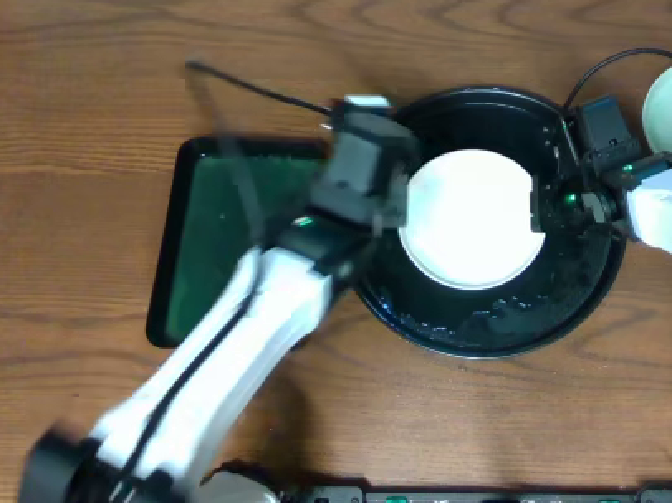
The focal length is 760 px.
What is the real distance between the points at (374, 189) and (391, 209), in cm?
11.9
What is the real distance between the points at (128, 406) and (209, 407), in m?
0.045
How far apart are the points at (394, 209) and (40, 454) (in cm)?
40.0
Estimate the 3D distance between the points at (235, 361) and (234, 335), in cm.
2.0
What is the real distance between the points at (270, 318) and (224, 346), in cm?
3.8
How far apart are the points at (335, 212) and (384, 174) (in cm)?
5.2
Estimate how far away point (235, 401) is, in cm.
48.1
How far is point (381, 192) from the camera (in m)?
0.634
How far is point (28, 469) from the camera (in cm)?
41.2
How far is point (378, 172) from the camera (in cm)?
62.2
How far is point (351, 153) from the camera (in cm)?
59.8
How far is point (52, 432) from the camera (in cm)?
41.6
